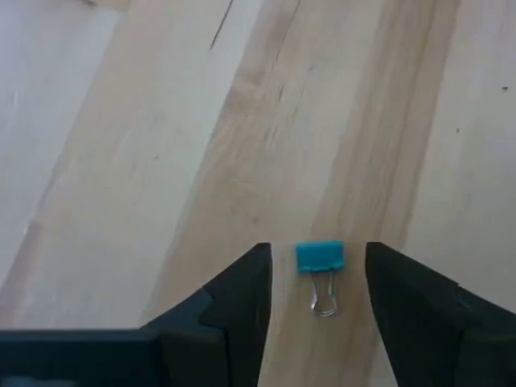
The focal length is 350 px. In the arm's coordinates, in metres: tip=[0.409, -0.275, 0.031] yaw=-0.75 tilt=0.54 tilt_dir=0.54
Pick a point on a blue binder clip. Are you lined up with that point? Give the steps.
Blue binder clip: at (319, 256)
Where the gripper would land: (314, 257)
Offset right in the picture ~ 0.002 m
Offset up in the picture ~ 0.001 m
Picture right, in the arm's axes = (cos(yaw), sin(yaw)) = (cos(-0.75), sin(-0.75)) = (0.732, -0.682)
Picture up, in the arm's axes = (-sin(yaw), cos(yaw)) = (0.682, 0.732)
Move = offset right * picture right + offset up * picture up = 0.002 * (0.732, -0.682) + 0.001 * (0.682, 0.732) = (0.002, -0.001) m
Target = tip + move = (0.409, -0.275) + (0.002, -0.001) = (0.411, -0.276) m
Length of the move = sqrt(0.002**2 + (-0.001)**2) = 0.002 m
Lined up (within 0.02 m)? 0.002 < 0.02, so yes
